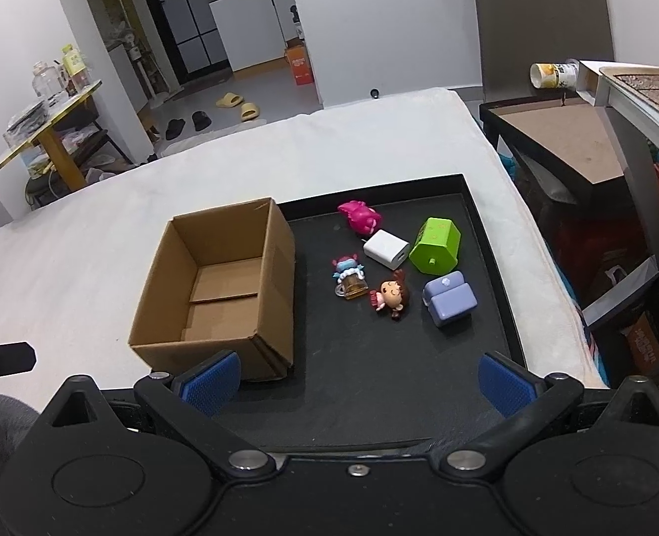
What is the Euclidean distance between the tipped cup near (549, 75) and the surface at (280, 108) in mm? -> Around 1669 mm
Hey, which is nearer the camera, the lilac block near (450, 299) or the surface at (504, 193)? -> The lilac block near (450, 299)
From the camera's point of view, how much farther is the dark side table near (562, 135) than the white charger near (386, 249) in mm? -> Around 140 mm
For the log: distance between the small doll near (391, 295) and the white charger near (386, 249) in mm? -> Around 75 mm
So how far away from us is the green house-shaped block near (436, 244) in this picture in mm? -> Around 397 mm
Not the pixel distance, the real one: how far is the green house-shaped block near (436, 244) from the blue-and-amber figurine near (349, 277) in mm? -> Around 110 mm
